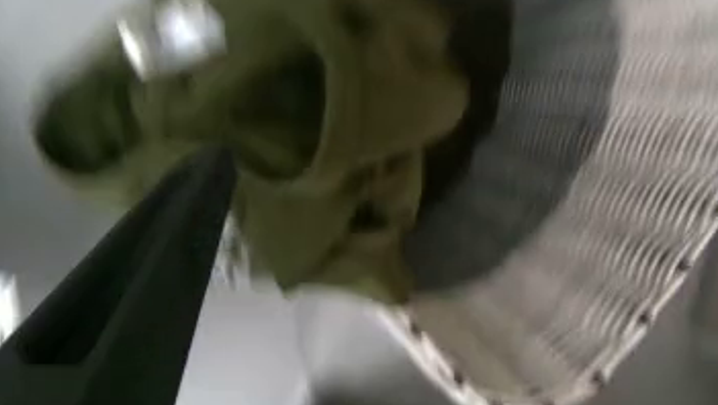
Question: Depth of the point at (25, 13) from the viewer?
Answer: 0.661 metres.

Question: Depth of the point at (273, 144) from the viewer?
Answer: 0.241 metres.

Question: Depth of the point at (653, 383) from the viewer?
Answer: 1.004 metres.

Question: Depth of the point at (592, 66) from the viewer?
Answer: 0.524 metres.

Question: Depth of the point at (213, 64) from the viewer?
Answer: 0.241 metres.

Question: Depth of the point at (289, 50) from the viewer?
Answer: 0.225 metres.

